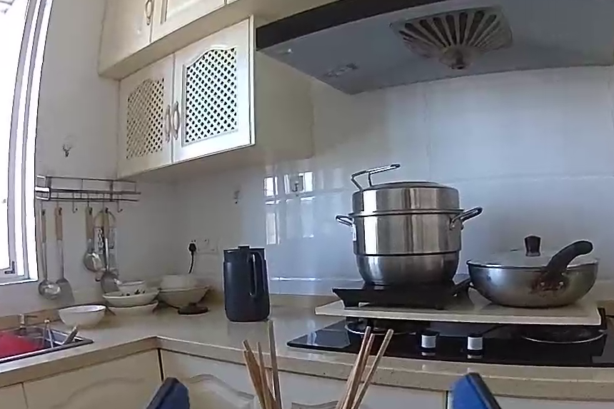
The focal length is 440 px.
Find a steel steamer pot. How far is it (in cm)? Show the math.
Pixel: (405, 236)
Edge pixels: (352, 210), (459, 255)
Size in the image = √((459 - 352)² + (255 - 210)²) = 116 px
Actual size ≈ 27.9 cm
Depth = focal length · actual size / size in the image = 440 · 27.9 / 116 = 105.8 cm
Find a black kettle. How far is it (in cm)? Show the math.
Pixel: (245, 283)
Edge pixels: (223, 285), (267, 283)
Size in the image = √((267 - 223)² + (285 - 283)²) = 44 px
Actual size ≈ 13.9 cm
Depth = focal length · actual size / size in the image = 440 · 13.9 / 44 = 139.0 cm
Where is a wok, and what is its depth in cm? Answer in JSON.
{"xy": [533, 279], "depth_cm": 79.2}
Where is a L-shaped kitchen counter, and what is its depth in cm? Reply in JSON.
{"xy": [529, 375], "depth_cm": 68.0}
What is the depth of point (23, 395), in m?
0.799
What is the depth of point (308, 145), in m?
1.471
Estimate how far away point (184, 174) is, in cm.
165.4
